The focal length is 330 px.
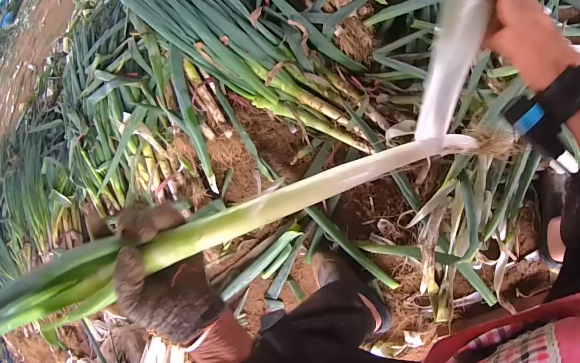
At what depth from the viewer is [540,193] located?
1.845ft

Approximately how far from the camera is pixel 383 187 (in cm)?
71.4

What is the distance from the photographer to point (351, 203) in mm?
739

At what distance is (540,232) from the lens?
1.809ft

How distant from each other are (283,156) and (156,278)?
0.62 metres

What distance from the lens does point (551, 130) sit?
0.757 feet

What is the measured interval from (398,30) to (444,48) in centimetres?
56.1

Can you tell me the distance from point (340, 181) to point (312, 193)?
0.102ft

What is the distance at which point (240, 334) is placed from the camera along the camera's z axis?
0.930 feet

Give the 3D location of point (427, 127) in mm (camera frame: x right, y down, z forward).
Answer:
(141, -56, 317)

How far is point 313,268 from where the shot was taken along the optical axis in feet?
2.44

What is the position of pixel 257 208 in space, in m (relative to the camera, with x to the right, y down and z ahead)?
(-0.027, 0.022, 0.274)

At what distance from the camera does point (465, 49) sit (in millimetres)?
272

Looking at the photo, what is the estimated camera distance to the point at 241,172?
903 mm

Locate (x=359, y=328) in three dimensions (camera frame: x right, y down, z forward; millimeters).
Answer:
(109, 255, 525)
